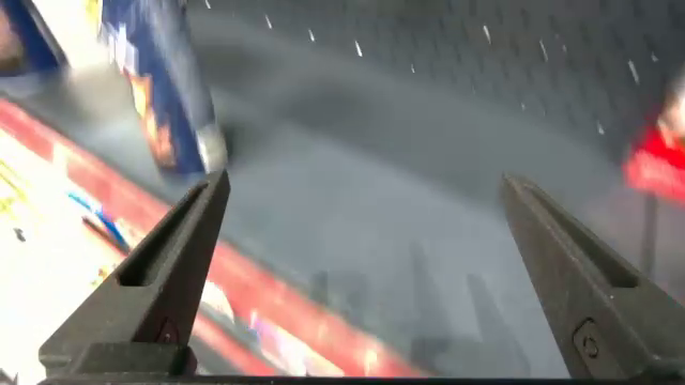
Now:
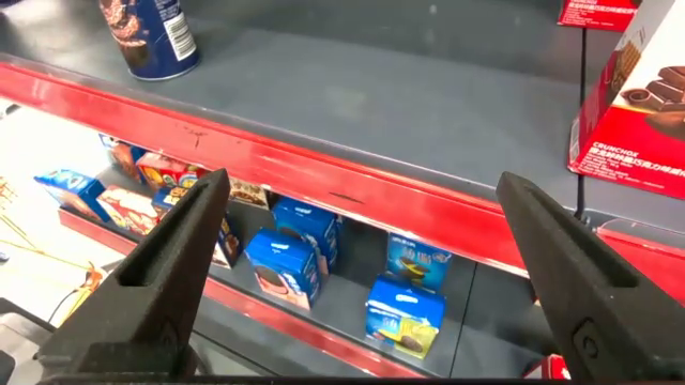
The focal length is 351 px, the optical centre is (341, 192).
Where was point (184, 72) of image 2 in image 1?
hidden
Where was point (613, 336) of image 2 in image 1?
on the gripper
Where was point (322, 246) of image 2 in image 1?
hidden
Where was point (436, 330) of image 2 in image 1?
out of view
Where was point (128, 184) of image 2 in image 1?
hidden
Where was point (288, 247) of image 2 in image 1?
hidden
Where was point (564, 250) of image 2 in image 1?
on the gripper
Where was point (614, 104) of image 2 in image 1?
out of view
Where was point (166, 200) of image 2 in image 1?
hidden
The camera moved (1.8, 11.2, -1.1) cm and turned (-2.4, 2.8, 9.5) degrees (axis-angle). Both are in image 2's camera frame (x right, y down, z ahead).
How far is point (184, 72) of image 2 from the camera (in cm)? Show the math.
In image 1: hidden, so can't triangulate
Depth by eye ≈ 33.1 cm
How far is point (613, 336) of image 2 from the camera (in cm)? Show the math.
In image 1: it moves with the camera, so can't triangulate
Depth by eye ≈ 7.0 cm
